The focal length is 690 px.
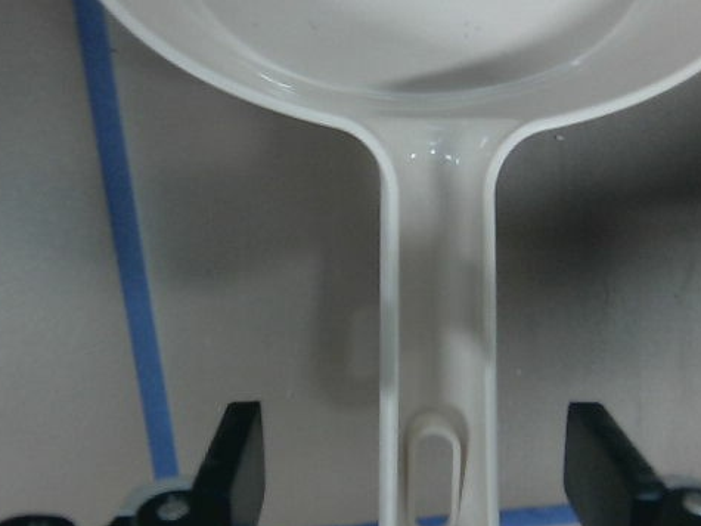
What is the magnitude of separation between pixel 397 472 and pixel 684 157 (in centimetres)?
15.8

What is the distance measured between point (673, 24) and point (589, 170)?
56 mm

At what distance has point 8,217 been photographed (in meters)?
0.247

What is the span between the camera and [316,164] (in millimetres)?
246

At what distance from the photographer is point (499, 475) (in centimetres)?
27.4

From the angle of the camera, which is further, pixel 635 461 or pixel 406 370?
pixel 406 370

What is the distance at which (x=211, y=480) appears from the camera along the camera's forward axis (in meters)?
0.115

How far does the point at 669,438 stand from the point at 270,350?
16.3 cm

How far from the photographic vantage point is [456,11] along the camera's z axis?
0.233 meters

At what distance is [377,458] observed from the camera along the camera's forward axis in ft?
0.892

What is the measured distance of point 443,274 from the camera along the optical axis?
196 millimetres

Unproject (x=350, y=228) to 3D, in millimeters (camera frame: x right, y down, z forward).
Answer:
(0, -13, 251)

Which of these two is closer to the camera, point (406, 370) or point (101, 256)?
point (406, 370)

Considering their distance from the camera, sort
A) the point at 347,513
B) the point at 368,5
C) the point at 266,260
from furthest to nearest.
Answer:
the point at 347,513 > the point at 266,260 > the point at 368,5

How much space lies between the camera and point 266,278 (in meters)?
0.254

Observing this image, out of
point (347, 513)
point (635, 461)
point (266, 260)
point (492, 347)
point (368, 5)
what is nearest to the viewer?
point (635, 461)

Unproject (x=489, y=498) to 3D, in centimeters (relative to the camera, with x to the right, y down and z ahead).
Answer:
(3.7, 6.2, 18.2)

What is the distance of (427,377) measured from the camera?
0.635 ft

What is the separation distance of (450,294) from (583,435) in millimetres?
67

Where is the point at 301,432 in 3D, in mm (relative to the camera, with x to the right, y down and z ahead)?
(-19, 65, 268)

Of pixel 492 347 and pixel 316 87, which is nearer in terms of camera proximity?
pixel 492 347

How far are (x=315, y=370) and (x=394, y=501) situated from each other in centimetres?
8.2

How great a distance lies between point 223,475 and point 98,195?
158 mm
